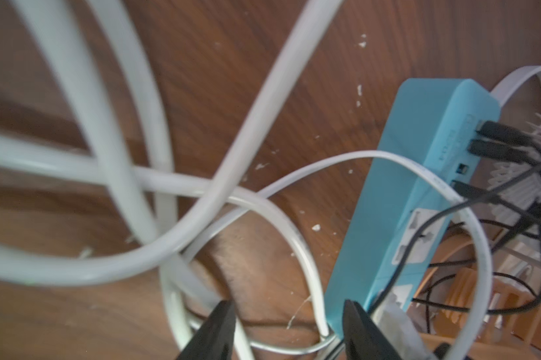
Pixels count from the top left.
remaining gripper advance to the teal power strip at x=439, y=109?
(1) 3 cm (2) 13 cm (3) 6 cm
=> 3
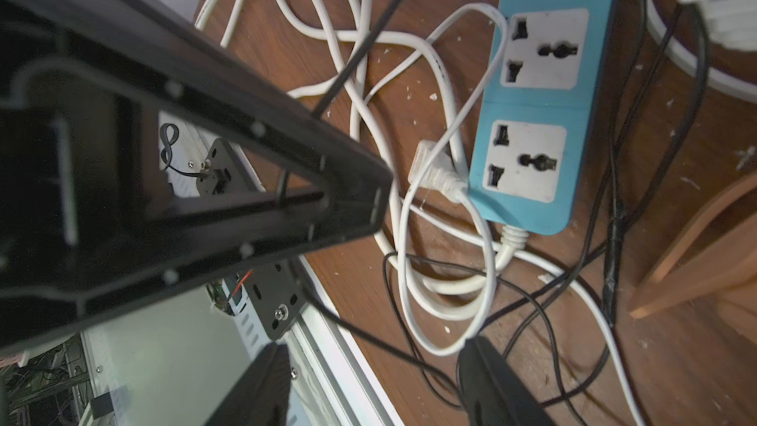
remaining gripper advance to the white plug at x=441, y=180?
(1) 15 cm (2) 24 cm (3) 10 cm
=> 3
